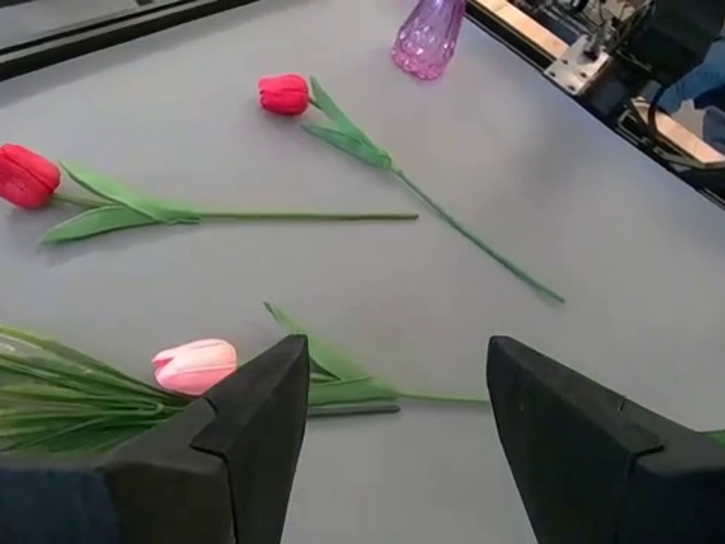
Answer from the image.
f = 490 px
(1) Could you estimate how far the surface at <550, 399> is from the camera?
Solution: Depth: 78 mm.
(2) The surface at <500, 191> or the surface at <577, 404>, farther from camera?
Solution: The surface at <500, 191>, by depth.
(3) How far is it from the surface at <396, 253> over to the surface at <550, 399>?
Solution: It comes to 331 mm.
(4) If I'm looking through this camera, how far away is the surface at <396, 253>?
Solution: The surface at <396, 253> sits about 407 mm away.
(5) Is the surface at <432, 148> nearer the camera than the surface at <50, 419>, or is it the reverse?
Solution: The surface at <50, 419> is nearer the lens.
(6) how far is it the surface at <432, 148> to the surface at <577, 404>
Solution: It's about 450 mm.
(7) So how far away from us is the surface at <623, 191> in this picture?
Solution: Close to 560 mm.
